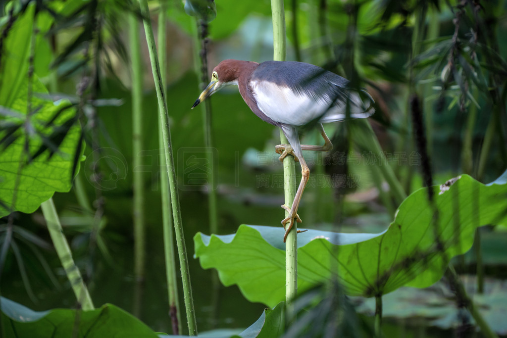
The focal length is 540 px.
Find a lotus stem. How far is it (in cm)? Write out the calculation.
Pixel: (66, 255)
Endpoints: (44, 202), (88, 310)
Apparent size = √((88 − 44)² + (310 − 202)²) = 117 px
Actual size ≈ 23.9 cm
Distance = focal length × actual size ÷ apparent size = 540 × 23.9 ÷ 117 = 110.3 cm
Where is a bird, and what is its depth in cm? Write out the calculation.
Pixel: (292, 105)
Endpoints: (222, 61), (331, 144)
Apparent size = √((331 − 222)² + (144 − 61)²) = 137 px
Actual size ≈ 19.6 cm
Distance = focal length × actual size ÷ apparent size = 540 × 19.6 ÷ 137 = 77.3 cm
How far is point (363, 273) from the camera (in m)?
1.065
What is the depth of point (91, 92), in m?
0.656
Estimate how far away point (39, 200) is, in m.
1.096
